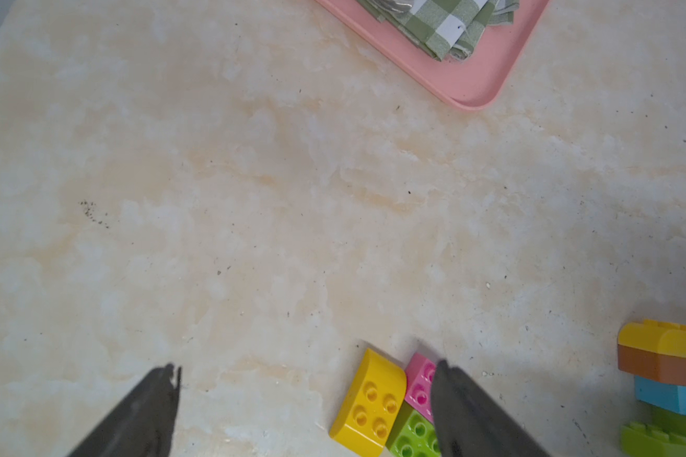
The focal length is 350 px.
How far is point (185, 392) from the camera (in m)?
0.24
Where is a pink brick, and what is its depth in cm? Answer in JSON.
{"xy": [421, 366], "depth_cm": 25.4}
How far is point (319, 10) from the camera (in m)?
0.31
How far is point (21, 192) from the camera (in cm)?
24.9
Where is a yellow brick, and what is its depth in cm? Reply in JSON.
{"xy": [362, 425], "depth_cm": 23.9}
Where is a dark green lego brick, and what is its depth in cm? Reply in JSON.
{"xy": [411, 443], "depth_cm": 24.1}
